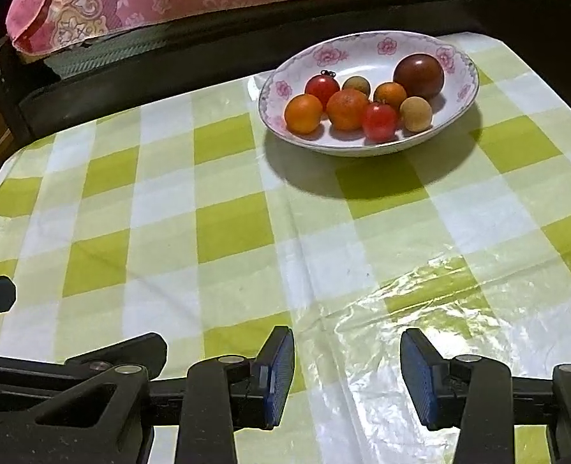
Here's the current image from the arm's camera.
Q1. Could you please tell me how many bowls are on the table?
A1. Just one.

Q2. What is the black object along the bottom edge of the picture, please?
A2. The gripper, with its black fingers.

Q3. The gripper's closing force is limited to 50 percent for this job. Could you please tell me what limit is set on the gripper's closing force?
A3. 50 percent.

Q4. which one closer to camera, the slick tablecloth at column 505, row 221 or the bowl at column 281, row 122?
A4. the slick tablecloth

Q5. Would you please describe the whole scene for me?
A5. A table is covered with a shiny green and white checked cloth, and an oval dish with a pink floral pattern sits near its far edge. The dish holds several round items in red, orange, tan and dark brown that look like fruits. Black gripper parts are visible along the bottom, and some pink patterned fabric shows at the top left.

